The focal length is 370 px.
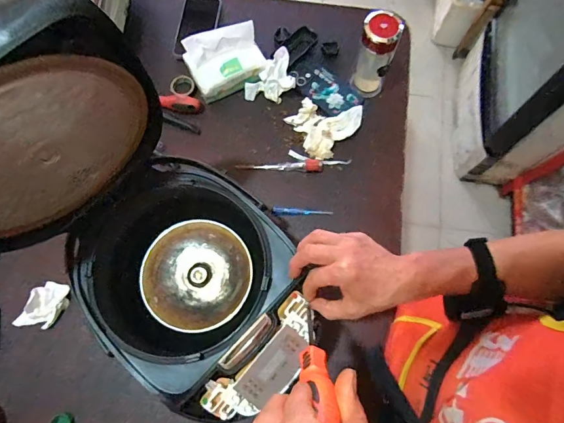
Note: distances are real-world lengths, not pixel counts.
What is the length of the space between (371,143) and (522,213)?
93.5 cm

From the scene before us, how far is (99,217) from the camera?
521 millimetres

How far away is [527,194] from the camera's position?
1.31 metres

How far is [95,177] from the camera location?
472mm

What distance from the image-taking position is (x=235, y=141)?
0.72 m

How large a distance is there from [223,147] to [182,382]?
42.0 cm

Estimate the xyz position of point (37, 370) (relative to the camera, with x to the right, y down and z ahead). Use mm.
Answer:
(-417, 273, 653)

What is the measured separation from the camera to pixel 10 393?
62.7cm

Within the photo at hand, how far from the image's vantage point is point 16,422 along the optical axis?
0.60 meters

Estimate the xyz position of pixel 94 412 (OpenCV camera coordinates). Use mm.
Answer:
(-312, 335, 631)

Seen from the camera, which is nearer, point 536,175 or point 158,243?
point 158,243

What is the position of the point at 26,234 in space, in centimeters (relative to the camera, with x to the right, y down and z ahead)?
(-29.8, 2.6, 44.7)

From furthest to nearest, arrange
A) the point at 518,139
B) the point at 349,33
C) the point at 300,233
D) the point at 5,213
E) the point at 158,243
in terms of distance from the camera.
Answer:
the point at 518,139 → the point at 349,33 → the point at 300,233 → the point at 158,243 → the point at 5,213

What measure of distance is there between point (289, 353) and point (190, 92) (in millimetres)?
542

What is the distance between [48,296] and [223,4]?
2.249ft

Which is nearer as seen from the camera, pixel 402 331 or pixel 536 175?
pixel 402 331

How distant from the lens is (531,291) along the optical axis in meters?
0.40

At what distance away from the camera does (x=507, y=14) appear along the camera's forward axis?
1.37 meters

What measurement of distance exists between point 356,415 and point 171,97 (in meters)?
0.66

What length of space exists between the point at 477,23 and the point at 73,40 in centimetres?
164.5

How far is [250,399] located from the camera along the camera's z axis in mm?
438

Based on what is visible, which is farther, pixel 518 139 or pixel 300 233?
pixel 518 139

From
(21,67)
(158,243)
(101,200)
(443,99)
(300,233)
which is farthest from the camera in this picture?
(443,99)
